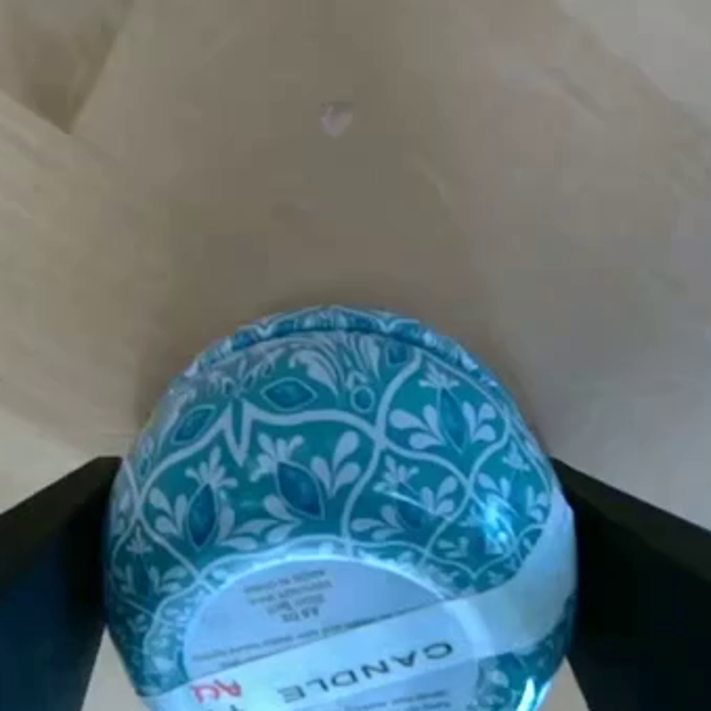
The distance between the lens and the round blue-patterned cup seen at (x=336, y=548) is 0.07 m.
